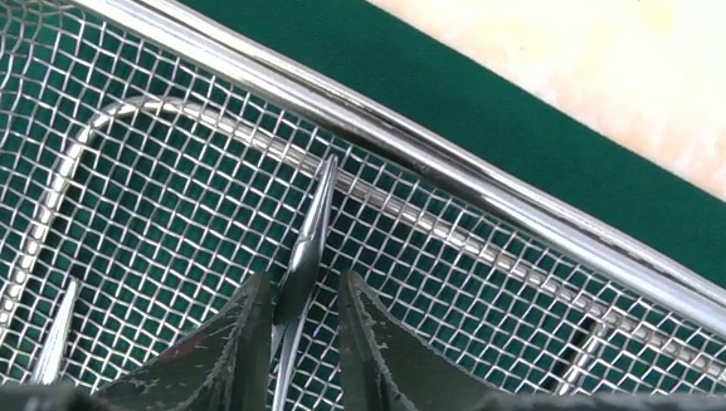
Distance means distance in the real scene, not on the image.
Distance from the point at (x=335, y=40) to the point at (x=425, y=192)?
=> 4.8 cm
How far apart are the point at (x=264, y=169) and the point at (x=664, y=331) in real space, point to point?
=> 12.5 cm
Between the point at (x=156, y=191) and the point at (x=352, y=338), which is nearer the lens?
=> The point at (x=352, y=338)
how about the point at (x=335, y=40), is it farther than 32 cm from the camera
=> No
